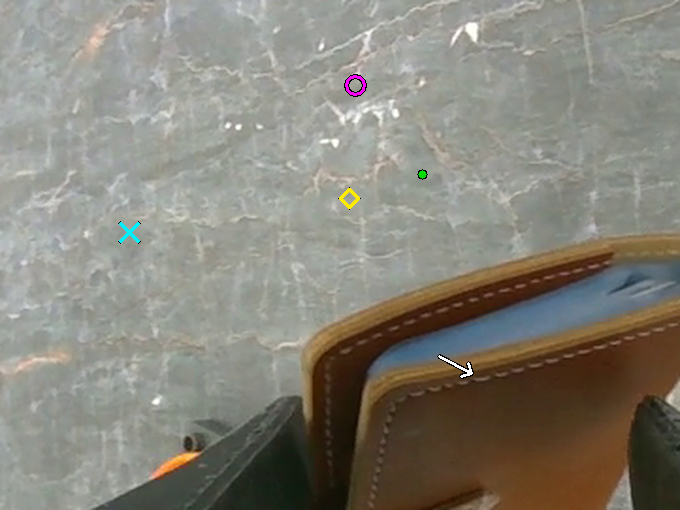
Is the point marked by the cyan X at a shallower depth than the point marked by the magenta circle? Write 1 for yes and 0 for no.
0
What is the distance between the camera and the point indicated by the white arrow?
approximately 11.9 centimeters
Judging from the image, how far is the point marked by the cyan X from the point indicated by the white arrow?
approximately 32.9 centimeters
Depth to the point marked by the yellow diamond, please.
approximately 32.6 centimeters
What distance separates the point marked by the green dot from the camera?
approximately 30.2 centimeters
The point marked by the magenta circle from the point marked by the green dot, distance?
approximately 5.3 centimeters
